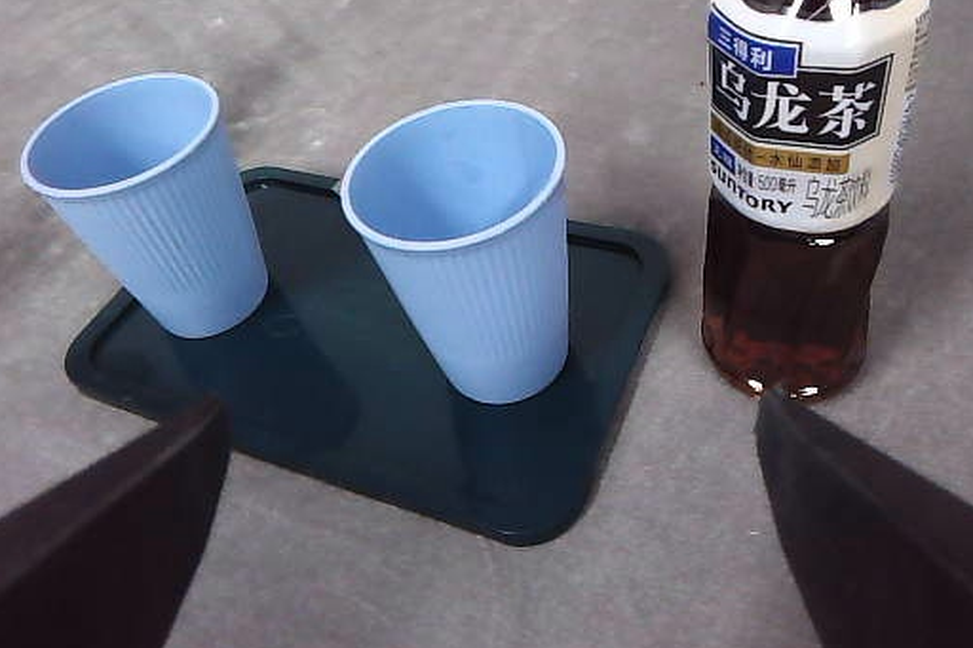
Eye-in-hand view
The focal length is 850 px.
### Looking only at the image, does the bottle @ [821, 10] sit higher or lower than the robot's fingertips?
The bottle @ [821, 10] is higher in the image.

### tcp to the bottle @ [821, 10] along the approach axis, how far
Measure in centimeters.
That'd be 12 cm.

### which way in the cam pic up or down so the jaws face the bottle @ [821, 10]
I'd say up.

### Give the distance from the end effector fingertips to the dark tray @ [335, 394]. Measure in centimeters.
Approximately 27 cm.

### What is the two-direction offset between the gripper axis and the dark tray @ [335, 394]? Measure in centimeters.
It's 7 cm to the left and 14 cm down in the gripper's frame.

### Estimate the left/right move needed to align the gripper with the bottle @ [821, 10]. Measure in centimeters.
That's 8 cm to the right.

